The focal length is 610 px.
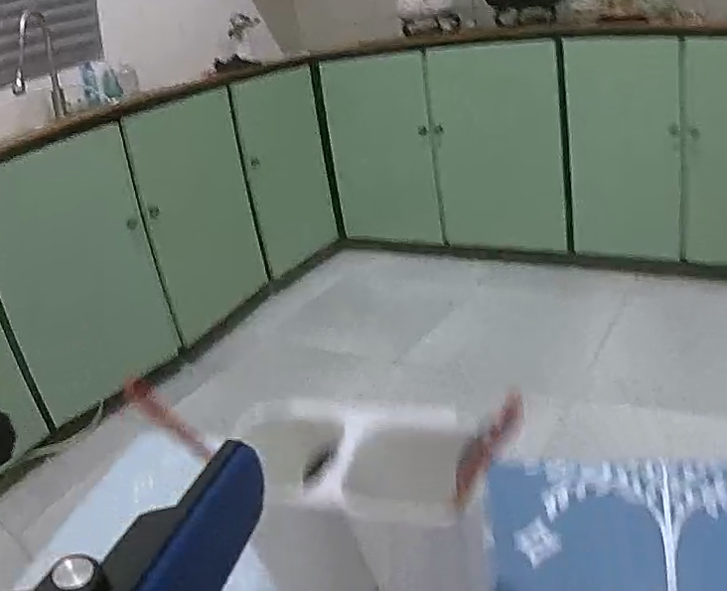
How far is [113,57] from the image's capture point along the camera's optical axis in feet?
6.798

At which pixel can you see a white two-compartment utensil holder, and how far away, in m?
(377, 516), 0.285 m

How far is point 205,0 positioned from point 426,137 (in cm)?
121.1

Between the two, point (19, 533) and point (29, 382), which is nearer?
point (19, 533)

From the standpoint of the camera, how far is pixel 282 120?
211.8 centimetres

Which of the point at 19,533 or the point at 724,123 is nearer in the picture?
the point at 19,533

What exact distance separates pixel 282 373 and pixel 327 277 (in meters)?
0.658

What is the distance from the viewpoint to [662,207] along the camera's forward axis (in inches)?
65.67

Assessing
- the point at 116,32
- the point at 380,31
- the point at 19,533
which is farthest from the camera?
the point at 380,31

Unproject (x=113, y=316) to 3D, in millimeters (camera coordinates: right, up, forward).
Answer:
(-717, -61, 1629)

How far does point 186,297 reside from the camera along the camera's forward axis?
1.828 m

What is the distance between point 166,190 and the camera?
1.725 m

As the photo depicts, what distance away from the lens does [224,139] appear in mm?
1903

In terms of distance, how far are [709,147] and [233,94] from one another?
4.898 ft

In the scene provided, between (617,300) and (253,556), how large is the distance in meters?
1.531

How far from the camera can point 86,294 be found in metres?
1.557

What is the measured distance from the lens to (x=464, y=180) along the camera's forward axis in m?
2.047

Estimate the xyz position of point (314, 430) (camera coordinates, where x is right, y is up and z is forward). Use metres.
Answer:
(-0.032, -0.081, 0.366)
